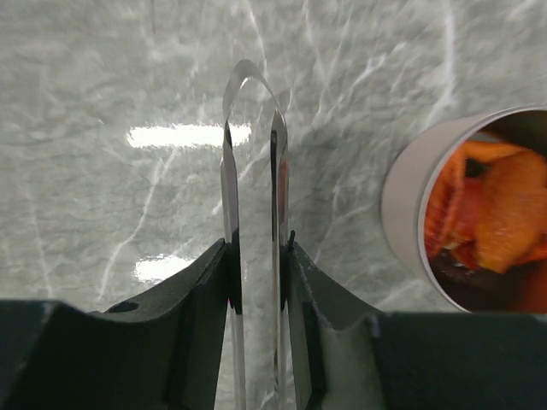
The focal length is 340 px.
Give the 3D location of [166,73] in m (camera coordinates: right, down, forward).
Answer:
(-0.068, -0.086, 0.213)

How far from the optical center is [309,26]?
0.212 metres

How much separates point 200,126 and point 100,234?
0.333 feet

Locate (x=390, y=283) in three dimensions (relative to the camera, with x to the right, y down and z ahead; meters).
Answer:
(0.086, 0.055, 0.243)

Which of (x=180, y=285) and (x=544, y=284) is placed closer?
(x=180, y=285)

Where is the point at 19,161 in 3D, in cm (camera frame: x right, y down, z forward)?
(-16.8, -3.1, 21.9)

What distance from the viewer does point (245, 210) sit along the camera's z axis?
9.06 inches

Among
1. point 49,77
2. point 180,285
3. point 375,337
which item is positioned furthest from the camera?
point 49,77

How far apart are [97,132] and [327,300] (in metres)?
0.200

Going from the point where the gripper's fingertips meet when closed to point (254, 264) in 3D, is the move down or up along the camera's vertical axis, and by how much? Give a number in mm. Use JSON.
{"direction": "down", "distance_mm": 23}

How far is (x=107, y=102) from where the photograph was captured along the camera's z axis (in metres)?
0.215

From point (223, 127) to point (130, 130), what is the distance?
6.1cm

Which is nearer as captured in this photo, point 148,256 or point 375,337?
point 375,337

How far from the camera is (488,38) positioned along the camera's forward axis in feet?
0.712

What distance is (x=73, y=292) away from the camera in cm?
23.5

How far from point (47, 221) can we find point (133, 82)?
0.366 feet

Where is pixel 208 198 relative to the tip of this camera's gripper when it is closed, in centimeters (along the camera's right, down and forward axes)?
(-3.7, -2.3, 7.8)

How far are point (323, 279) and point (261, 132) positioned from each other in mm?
145

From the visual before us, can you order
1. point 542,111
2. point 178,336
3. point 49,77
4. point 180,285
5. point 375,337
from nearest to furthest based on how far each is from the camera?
1. point 375,337
2. point 178,336
3. point 180,285
4. point 542,111
5. point 49,77

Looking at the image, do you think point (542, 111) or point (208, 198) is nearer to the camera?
point (542, 111)

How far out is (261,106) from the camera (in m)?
0.219

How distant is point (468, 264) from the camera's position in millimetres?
205

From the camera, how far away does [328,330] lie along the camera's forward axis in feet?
0.136

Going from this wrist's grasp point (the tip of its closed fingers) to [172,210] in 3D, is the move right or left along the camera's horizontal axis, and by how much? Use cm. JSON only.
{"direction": "left", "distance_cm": 6.2}

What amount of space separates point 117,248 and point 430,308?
231mm

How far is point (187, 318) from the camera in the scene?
7.3 centimetres

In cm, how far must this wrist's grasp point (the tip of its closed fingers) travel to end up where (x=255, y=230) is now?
8.4
